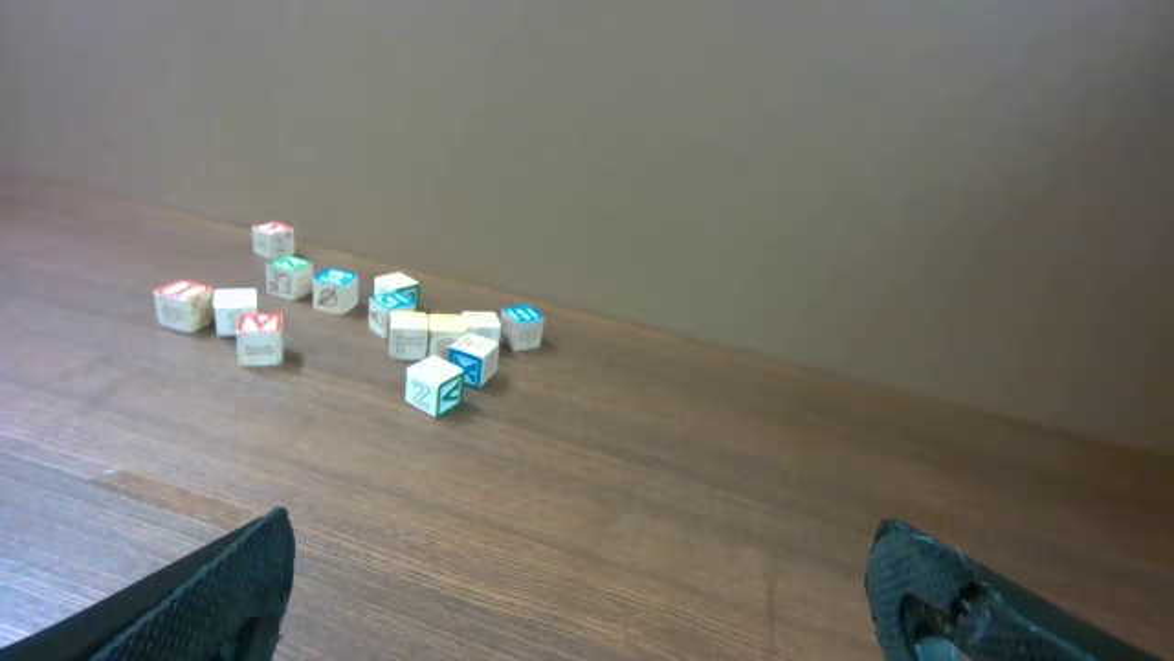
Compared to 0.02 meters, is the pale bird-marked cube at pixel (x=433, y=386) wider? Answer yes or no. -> yes
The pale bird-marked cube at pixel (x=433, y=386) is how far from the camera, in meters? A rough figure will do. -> 0.42
